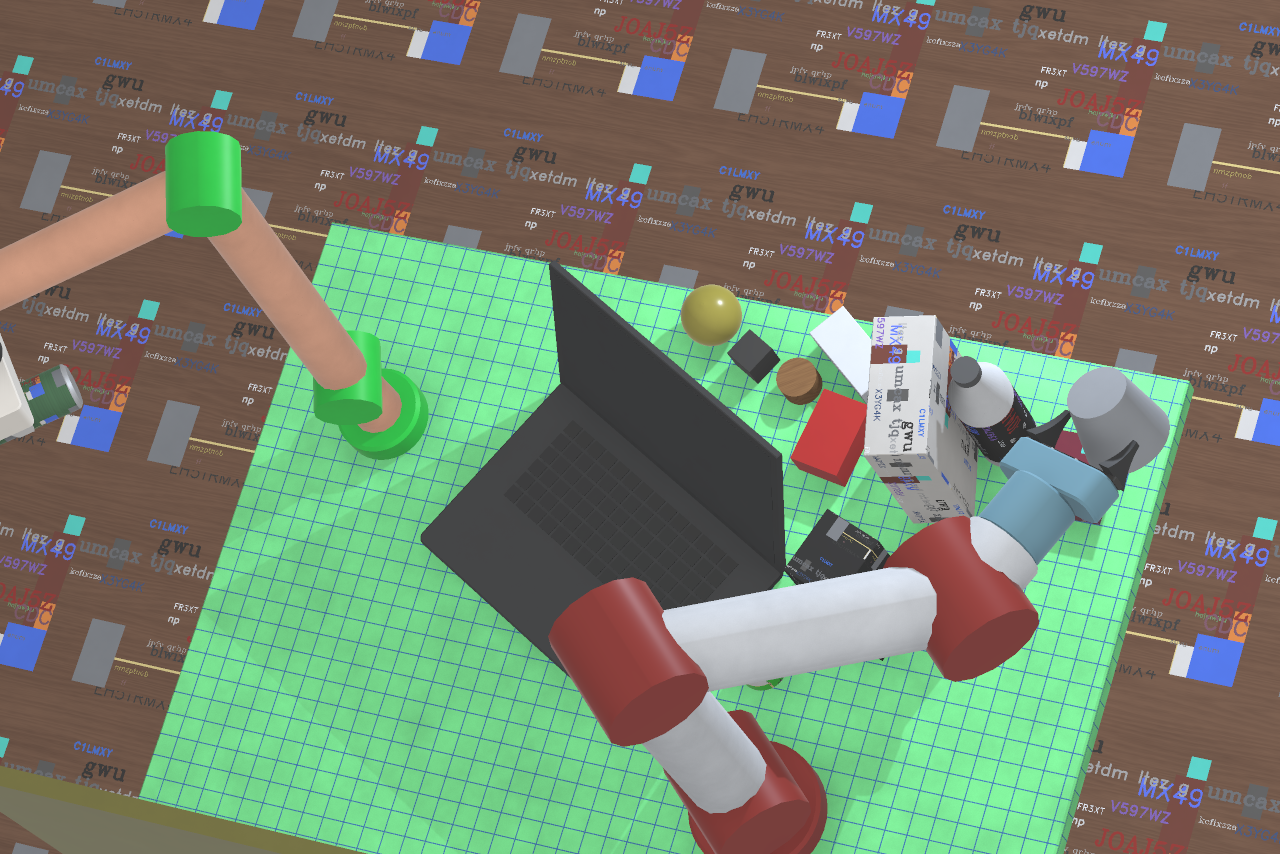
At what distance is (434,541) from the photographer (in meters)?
5.23

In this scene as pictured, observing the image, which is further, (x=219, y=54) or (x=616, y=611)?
(x=219, y=54)

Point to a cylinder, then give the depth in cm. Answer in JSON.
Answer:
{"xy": [799, 381], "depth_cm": 515.2}

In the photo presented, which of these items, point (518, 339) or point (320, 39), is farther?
point (320, 39)

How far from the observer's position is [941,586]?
4.60 meters

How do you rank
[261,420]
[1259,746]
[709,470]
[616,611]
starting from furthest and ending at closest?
[261,420] > [1259,746] > [709,470] > [616,611]

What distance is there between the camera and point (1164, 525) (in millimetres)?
5836

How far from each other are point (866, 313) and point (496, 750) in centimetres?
113.1

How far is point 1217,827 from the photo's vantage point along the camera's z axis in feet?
18.65

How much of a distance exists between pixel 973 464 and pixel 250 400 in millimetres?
1483

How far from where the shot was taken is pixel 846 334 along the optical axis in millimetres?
5141

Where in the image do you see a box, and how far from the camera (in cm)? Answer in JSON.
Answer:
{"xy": [918, 420], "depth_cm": 489.0}

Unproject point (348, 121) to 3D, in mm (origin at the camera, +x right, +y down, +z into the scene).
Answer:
(-387, -405, 6378)

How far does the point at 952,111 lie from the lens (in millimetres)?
6118

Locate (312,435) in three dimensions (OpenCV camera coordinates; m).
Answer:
(-0.363, 0.009, 5.334)

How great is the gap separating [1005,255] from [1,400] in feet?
4.89

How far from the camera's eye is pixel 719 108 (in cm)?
621.9

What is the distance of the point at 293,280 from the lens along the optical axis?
16.147 ft

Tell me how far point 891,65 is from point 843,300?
12.83 inches
